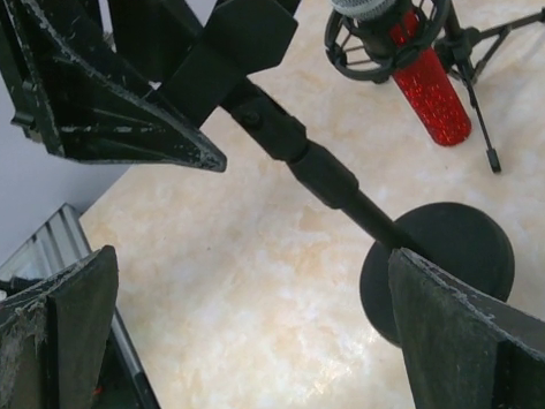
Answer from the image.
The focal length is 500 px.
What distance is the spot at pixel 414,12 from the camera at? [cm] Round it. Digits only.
35
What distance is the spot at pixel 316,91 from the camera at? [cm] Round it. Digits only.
63
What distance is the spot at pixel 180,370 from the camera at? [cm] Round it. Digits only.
52
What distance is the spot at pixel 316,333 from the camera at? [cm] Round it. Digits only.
46
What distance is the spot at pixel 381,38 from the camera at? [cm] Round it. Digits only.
35
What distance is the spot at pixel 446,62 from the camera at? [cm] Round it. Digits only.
47
